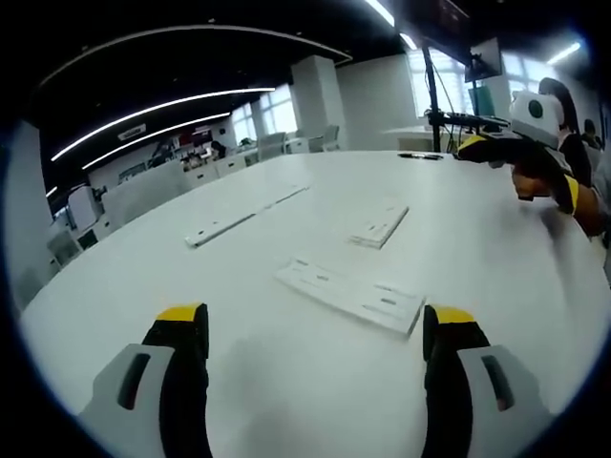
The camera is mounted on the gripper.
the spot at pixel (346, 147) depth (from camera)	4586 mm.
the spot at pixel (377, 364) depth value	97 mm.
the spot at pixel (200, 156) observed depth	4372 mm.
the spot at pixel (428, 72) or the spot at pixel (159, 301) farther away	The spot at pixel (428, 72).
the spot at pixel (385, 153) camera range	739 mm.
the spot at pixel (145, 153) distance from viewpoint	4105 mm.
3D distance between the spot at pixel (428, 72) and the spot at pixel (385, 153)	492 mm.
